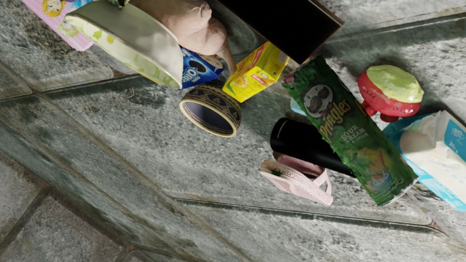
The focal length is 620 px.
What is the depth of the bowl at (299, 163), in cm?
116.9
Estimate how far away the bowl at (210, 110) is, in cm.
111.1
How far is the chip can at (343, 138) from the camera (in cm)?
85.9
